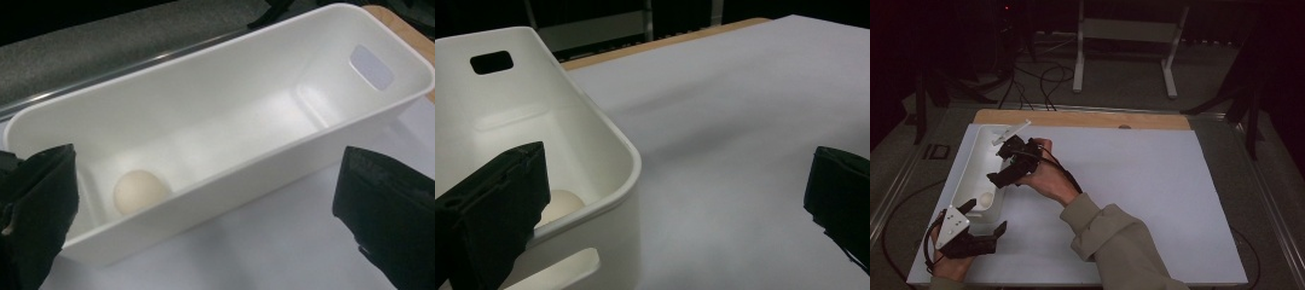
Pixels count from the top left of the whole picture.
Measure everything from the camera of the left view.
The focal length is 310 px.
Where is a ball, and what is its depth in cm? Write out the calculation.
Position in the image: (138, 189)
Edges: (114, 202), (160, 179)
Size in pixels = sqrt((160 - 114)**2 + (202 - 179)**2) = 51 px
True size ~ 4.2 cm
Distance = focal length * true size / size in pixels = 310 * 4.2 / 51 = 25.5 cm
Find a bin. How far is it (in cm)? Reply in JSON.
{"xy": [271, 60], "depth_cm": 26.2}
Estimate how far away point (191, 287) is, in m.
0.229
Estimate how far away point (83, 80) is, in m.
1.142
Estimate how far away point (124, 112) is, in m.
0.239
